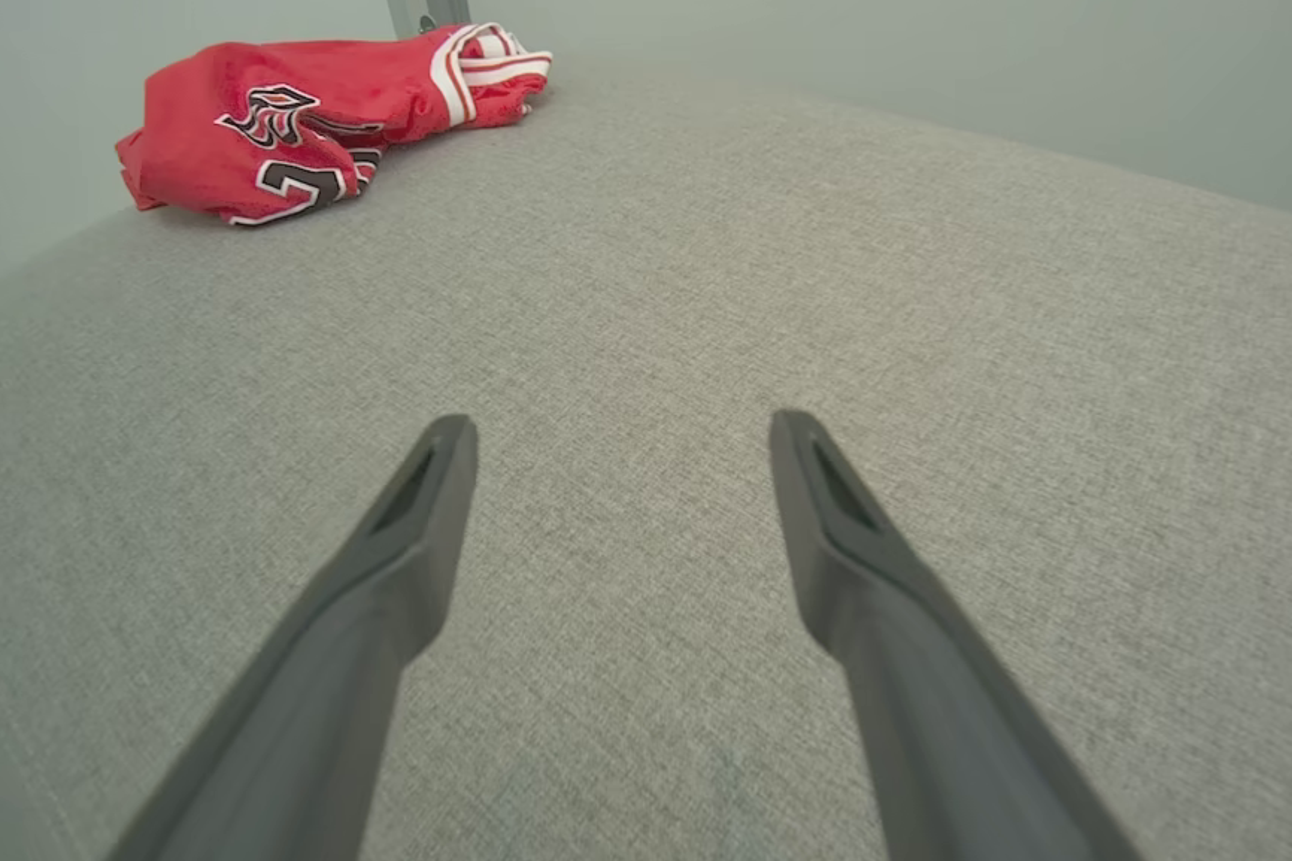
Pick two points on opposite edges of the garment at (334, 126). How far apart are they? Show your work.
Physical size ≈ 23.1 cm
Edges: (116, 144), (526, 111)
Size in the image = √((526 − 116)² + (144 − 111)²) = 411 px
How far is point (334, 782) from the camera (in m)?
0.063
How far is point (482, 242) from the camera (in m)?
0.334
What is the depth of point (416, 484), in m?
0.093
